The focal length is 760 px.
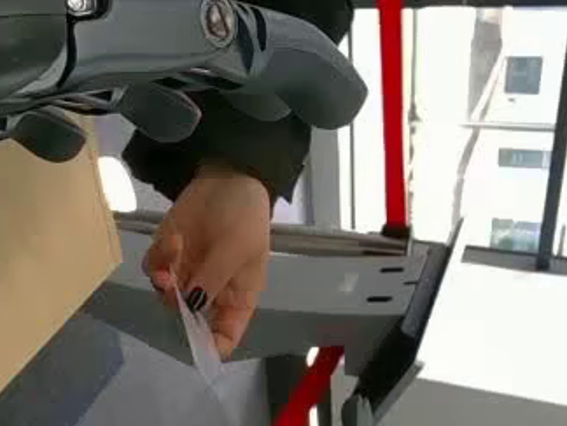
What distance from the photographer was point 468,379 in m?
2.723

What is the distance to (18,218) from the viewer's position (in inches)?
27.41

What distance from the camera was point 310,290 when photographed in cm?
144.9

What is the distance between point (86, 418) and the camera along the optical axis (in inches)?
73.79

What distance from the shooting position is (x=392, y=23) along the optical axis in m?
1.491

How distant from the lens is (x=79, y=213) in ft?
2.600
